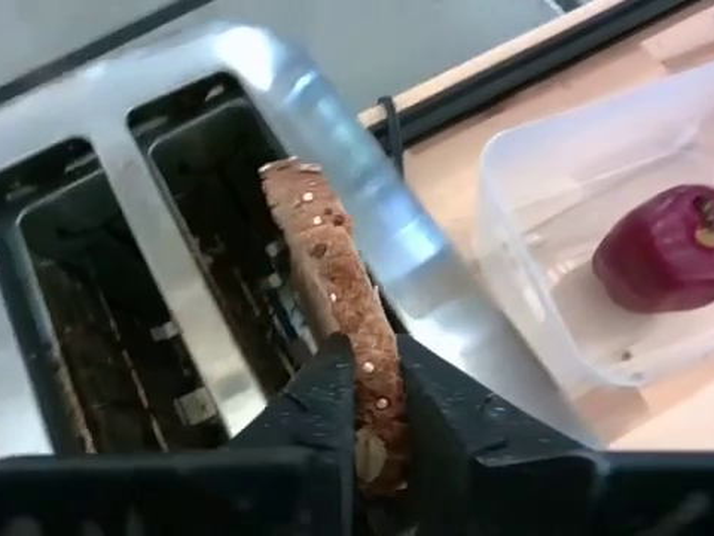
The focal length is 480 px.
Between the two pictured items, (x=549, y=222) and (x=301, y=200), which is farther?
(x=549, y=222)

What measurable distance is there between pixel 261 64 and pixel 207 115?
24 mm

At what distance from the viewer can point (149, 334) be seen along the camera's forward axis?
195mm

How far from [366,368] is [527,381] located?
5.1cm

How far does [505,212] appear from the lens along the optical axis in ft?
0.81

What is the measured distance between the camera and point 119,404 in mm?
152

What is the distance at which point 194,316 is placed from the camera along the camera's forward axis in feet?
0.39

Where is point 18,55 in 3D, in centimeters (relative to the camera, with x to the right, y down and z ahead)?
(-116.0, -72.8, 157.7)

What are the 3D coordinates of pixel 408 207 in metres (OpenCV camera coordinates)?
(0.014, -0.017, 0.138)

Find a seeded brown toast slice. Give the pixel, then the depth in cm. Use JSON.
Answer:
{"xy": [332, 283], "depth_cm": 10.5}

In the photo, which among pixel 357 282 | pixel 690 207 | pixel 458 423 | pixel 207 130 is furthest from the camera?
pixel 690 207

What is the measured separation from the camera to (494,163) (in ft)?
0.88

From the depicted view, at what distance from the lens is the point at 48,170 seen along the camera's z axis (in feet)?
0.46

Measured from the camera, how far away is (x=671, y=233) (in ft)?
0.76

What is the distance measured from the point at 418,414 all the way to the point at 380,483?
1.8 cm

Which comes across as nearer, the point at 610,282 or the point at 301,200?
the point at 301,200

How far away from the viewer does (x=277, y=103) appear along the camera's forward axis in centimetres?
14.1

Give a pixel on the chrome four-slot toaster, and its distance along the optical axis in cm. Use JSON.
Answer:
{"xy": [146, 224], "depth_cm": 12.7}

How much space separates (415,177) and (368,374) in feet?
0.86
